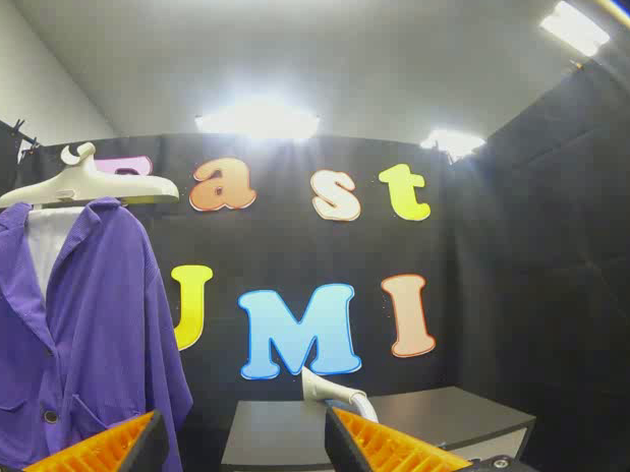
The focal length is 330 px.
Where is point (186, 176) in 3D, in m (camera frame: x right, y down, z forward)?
(-0.436, -0.249, 1.090)

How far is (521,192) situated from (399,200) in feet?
1.539

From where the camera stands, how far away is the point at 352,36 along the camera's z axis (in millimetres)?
2187

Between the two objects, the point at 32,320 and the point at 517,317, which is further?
the point at 517,317

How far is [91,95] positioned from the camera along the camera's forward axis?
8.396ft

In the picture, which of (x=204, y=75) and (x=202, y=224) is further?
(x=204, y=75)

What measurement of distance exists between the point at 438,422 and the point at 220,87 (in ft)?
10.812

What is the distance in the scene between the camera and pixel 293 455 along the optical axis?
0.363 meters

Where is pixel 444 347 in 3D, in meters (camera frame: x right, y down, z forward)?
(0.452, 0.405, 1.009)

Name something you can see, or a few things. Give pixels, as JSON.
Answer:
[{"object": "smaller panel", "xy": [573, 26]}, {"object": "white ceiling", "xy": [459, 47]}]

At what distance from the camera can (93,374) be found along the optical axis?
1.109 ft

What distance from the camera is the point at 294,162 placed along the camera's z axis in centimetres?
121.8

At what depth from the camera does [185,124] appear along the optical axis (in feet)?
11.170

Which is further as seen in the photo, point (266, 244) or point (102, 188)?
point (266, 244)

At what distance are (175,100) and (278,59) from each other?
119.6cm

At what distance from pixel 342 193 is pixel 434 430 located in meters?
0.928

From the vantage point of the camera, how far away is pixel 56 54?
71.55 inches

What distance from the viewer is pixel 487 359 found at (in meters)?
0.930
